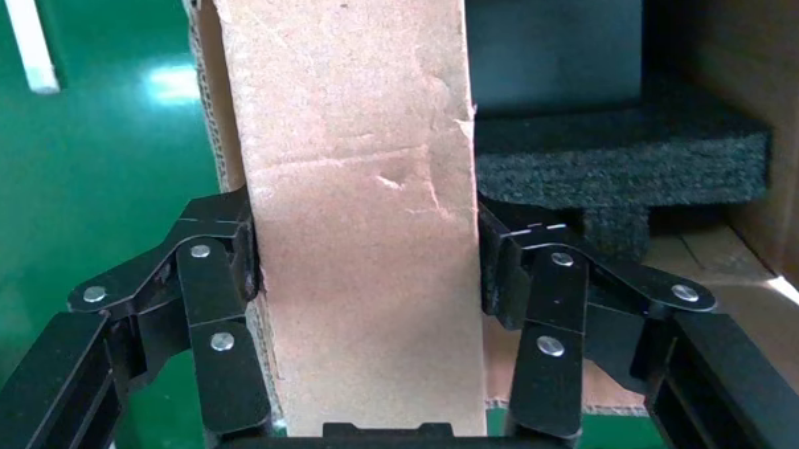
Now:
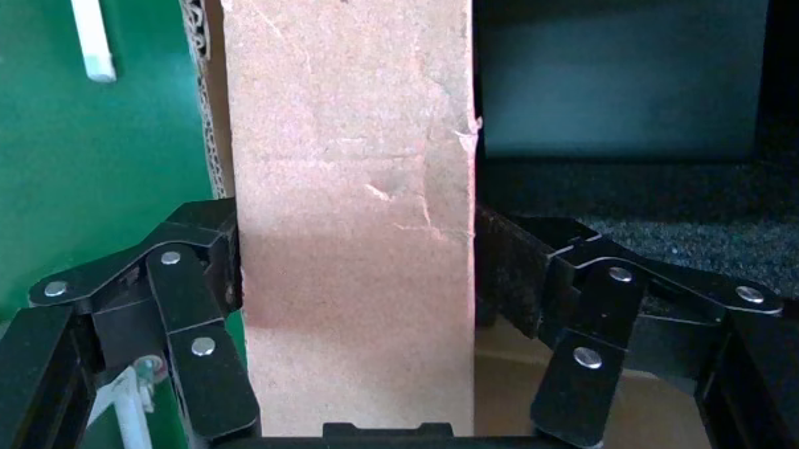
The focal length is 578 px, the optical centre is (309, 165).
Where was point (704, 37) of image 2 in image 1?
[593, 4]
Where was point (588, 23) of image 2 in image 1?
out of view
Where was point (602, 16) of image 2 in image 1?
out of view
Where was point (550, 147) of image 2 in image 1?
hidden
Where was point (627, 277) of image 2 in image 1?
on the gripper
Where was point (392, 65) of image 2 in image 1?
moved
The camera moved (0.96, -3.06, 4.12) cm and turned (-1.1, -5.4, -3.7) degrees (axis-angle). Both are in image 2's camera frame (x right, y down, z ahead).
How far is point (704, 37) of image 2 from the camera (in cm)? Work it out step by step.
Match in image 1: (593, 4)
Lens distortion: small
Corrected for the turn = (593, 4) rotated by (1.1, 5.4, 3.7) degrees = (677, 5)
Disparity in y = 5 - 37 = -32 px
Pixels from centre = 5 - 165 = -160 px
Depth = (focal length · move down - pixels from centre · move ahead) / disparity = (578 · (-3.06) - (-160) · 4.12) / (-32) = (-1768.68 - (-659.2)) / (-32) = -1109.48 / (-32) = 34.7 cm
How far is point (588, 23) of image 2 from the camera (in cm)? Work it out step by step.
Match in image 1: out of view, so can't triangulate
Estimated depth ≈ 36.1 cm
